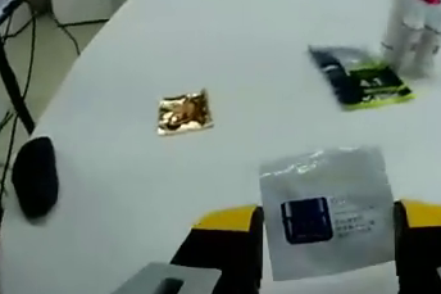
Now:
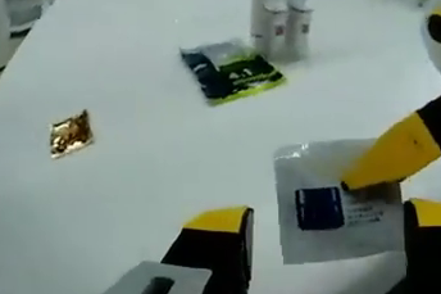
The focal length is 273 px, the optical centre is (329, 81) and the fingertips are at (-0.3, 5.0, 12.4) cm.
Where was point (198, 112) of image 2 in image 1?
[328, 114]
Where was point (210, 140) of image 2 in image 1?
[343, 146]
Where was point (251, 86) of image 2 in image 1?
[382, 97]
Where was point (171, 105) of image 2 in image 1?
[300, 103]
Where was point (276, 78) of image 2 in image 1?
[405, 93]
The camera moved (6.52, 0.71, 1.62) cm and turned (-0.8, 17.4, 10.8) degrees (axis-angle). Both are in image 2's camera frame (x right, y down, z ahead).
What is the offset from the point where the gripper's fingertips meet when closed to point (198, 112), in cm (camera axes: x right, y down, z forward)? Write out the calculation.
In image 1: (328, 114)
Lens distortion: too large to triangulate
Estimated depth ~ 29.0 cm
Right of the camera ~ -15.3 cm
Down from the camera ~ 3.6 cm
From the fingertips = (right, down, depth) - fingertips = (-15.3, 3.6, 29.0) - (-0.3, 5.0, 12.4) = (-15.0, -1.4, 16.6) cm
Between the fingers? no
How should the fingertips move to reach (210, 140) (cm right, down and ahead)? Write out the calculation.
In image 1: (343, 146)
Lens distortion: too large to triangulate
Estimated depth ~ 25.9 cm
Right of the camera ~ -12.3 cm
Down from the camera ~ 6.2 cm
From the fingertips = (right, down, depth) - fingertips = (-12.3, 6.2, 25.9) - (-0.3, 5.0, 12.4) = (-12.0, 1.2, 13.5) cm
Between the fingers? no
